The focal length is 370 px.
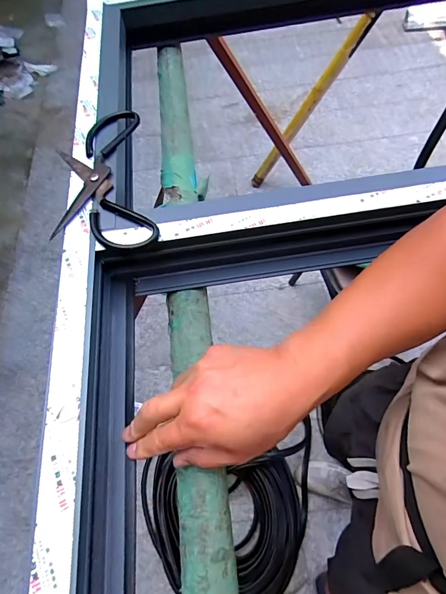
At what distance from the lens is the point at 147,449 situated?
0.355 metres

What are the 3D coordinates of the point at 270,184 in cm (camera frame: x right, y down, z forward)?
(26.3, -62.5, 206.6)

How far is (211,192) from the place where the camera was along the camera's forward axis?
2.018m

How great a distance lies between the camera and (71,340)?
367mm

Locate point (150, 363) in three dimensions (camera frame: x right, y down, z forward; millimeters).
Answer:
(-303, 279, 1568)

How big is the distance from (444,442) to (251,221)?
0.280 meters

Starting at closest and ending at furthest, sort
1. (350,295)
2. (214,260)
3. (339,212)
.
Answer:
(350,295) → (339,212) → (214,260)

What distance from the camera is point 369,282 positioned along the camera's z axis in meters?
0.365

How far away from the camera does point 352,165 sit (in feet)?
7.024

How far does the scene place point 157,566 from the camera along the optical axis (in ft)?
4.102

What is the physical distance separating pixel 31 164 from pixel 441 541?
2.685 m

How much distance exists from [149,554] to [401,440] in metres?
1.218

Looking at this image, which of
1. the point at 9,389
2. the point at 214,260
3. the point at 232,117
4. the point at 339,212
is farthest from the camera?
the point at 232,117

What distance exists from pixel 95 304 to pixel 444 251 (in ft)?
1.163

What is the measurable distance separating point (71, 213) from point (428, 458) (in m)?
0.452

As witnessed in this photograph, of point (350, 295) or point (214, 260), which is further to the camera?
point (214, 260)

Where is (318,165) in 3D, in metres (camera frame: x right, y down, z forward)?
(0.553, -0.757, 2.141)

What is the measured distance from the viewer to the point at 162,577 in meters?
1.232

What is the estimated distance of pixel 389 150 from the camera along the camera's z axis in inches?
87.18

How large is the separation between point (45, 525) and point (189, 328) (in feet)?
0.756

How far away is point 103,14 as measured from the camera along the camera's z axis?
0.701 metres

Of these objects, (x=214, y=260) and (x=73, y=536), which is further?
(x=214, y=260)

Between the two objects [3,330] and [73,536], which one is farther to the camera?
[3,330]
